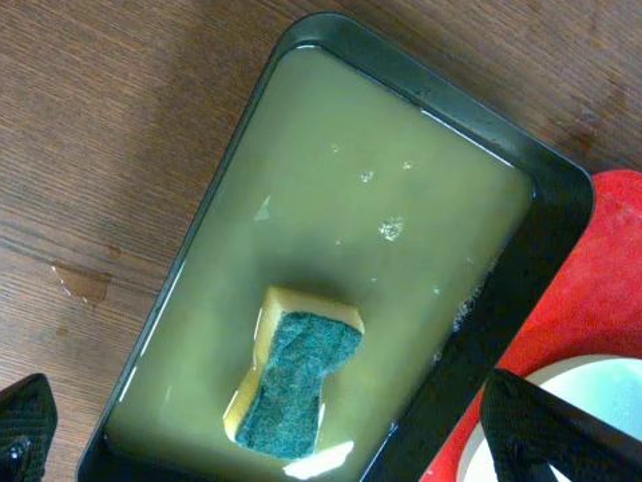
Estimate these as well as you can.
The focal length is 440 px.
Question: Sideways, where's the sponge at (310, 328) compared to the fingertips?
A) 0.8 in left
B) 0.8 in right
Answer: B

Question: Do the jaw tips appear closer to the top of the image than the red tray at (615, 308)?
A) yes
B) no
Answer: B

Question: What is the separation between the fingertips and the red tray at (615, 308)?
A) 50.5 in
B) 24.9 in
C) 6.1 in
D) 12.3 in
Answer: D

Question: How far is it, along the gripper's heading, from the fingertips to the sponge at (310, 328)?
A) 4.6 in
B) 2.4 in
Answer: A

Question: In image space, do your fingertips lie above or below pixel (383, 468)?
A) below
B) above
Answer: B

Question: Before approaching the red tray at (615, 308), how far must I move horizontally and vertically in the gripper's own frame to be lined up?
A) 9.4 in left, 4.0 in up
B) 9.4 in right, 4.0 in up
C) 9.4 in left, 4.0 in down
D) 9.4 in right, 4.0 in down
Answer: D

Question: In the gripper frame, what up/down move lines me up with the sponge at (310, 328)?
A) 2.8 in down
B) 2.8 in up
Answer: A

